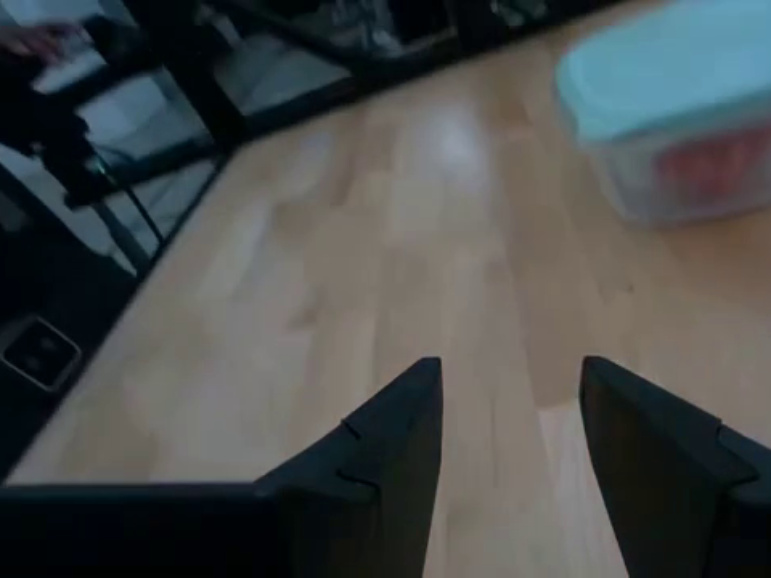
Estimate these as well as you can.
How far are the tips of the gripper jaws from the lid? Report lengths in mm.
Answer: 229 millimeters.
